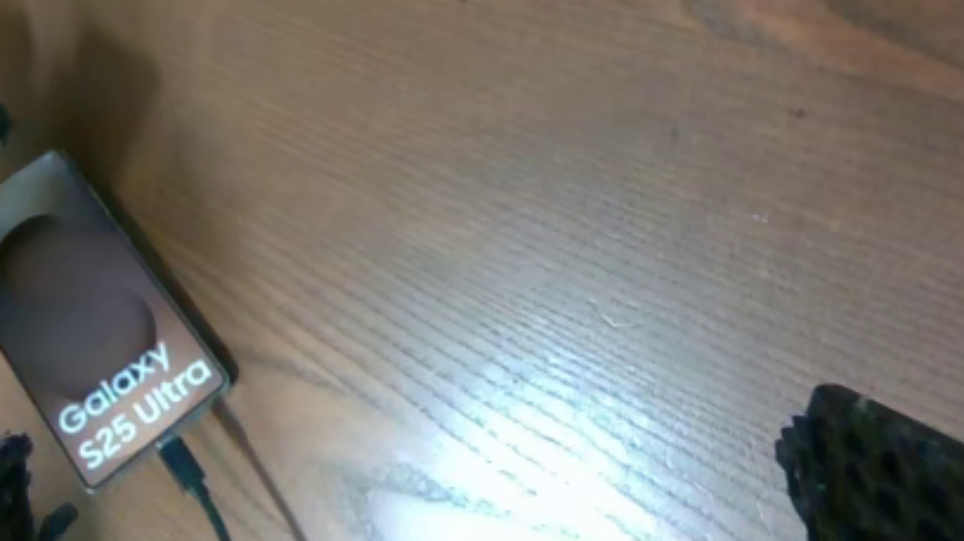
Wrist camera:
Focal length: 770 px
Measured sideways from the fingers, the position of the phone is 12.8cm to the left.
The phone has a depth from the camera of 35.3cm.
